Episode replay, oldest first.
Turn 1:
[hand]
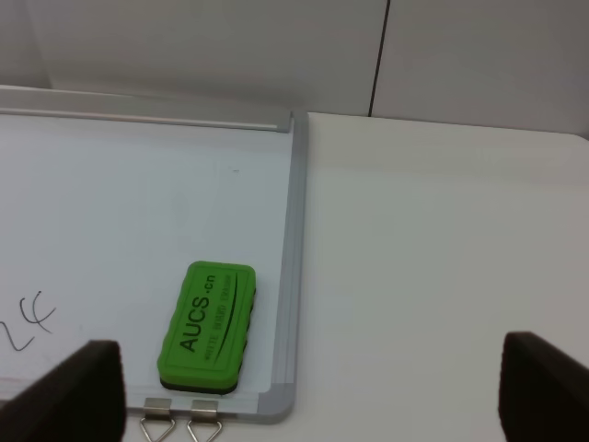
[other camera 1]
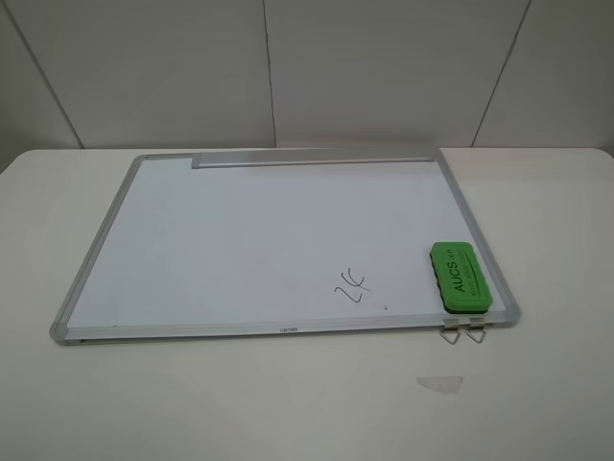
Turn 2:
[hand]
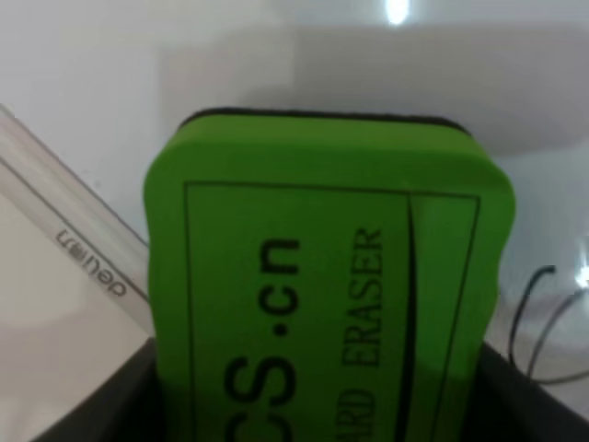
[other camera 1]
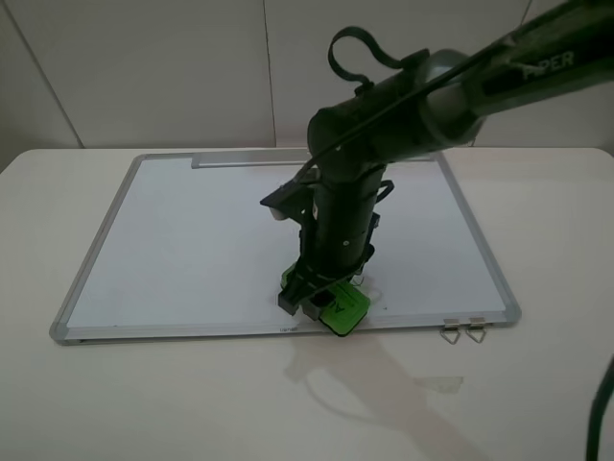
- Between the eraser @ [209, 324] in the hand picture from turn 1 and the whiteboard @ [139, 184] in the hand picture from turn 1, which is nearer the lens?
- the eraser
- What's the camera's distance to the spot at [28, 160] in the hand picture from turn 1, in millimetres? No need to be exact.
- 568 millimetres
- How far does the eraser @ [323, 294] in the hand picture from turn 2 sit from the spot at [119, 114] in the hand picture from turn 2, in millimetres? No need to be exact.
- 72 millimetres
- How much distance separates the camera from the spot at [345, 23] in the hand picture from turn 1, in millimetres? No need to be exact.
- 573 millimetres
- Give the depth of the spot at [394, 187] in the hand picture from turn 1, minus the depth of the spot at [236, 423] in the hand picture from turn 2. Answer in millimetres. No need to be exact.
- 462 millimetres
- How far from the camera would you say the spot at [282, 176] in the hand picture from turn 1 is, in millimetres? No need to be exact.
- 562 millimetres
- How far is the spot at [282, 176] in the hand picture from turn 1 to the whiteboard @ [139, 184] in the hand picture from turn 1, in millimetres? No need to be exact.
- 140 millimetres
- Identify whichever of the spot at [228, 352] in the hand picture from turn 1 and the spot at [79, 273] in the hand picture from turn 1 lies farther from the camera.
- the spot at [79, 273] in the hand picture from turn 1
